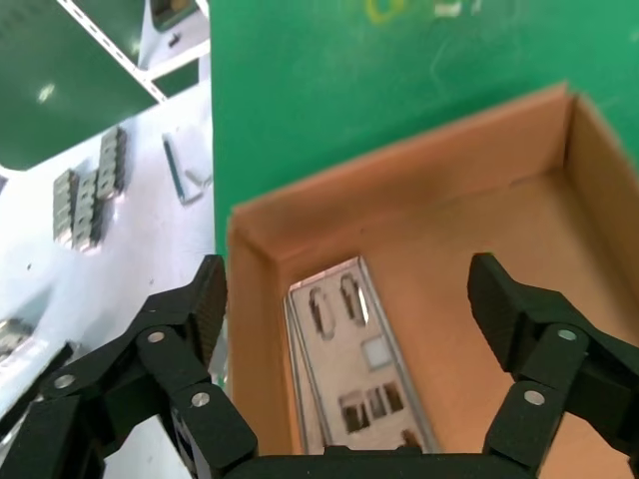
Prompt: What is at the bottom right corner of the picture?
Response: It is a black gripper finger with round silver fasteners.

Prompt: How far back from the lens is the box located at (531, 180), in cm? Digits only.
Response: 23.4

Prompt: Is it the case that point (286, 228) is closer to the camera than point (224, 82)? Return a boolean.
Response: true

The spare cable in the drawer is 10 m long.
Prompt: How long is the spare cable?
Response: The spare cable is 10 m long.

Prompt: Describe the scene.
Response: A black two-fingered gripper is held over an open brown cardboard box with flat, metallic-looking plates inside. The box sits on a green surface. To the left, a white surface holds some ridged grey pieces and other small items.

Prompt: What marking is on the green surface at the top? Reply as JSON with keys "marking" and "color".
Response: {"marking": "curved mark", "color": "yellow"}

